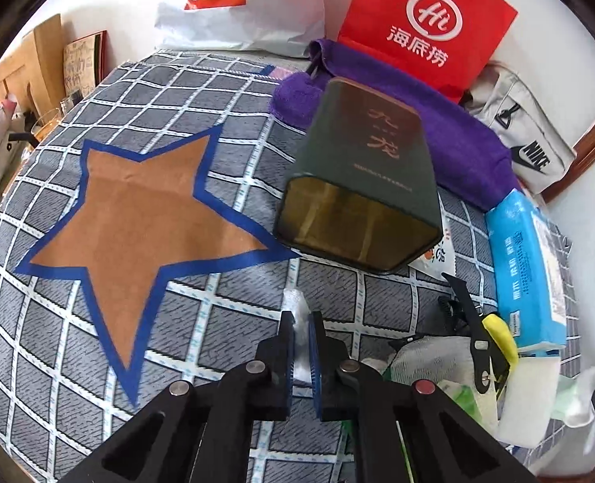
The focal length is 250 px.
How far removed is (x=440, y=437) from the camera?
0.04 metres

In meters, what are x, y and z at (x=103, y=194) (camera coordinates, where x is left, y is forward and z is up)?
(0.134, 0.129, 0.035)

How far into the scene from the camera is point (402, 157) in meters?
0.12

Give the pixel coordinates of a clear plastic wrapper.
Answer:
(298,305)

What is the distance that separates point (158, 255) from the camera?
123 millimetres

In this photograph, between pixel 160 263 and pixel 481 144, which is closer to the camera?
pixel 160 263

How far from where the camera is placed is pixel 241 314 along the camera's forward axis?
0.398ft

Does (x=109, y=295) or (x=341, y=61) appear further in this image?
(x=341, y=61)

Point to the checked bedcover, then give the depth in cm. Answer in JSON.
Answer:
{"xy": [232, 111], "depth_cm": 19.3}

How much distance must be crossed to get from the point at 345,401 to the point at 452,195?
23.5 cm

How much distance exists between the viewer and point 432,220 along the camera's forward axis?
0.333 feet

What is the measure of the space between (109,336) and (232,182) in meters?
0.12

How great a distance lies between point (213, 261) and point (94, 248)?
81 millimetres

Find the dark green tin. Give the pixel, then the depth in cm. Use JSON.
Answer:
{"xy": [363, 195], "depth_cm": 9.8}

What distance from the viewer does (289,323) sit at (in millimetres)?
108

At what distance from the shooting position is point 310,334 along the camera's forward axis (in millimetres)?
103

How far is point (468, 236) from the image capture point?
0.20 meters

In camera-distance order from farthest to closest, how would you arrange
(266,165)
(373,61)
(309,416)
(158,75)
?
(373,61)
(158,75)
(266,165)
(309,416)

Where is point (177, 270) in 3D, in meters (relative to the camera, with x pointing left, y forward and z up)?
(0.065, 0.122, -0.015)

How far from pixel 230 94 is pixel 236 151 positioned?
0.09m
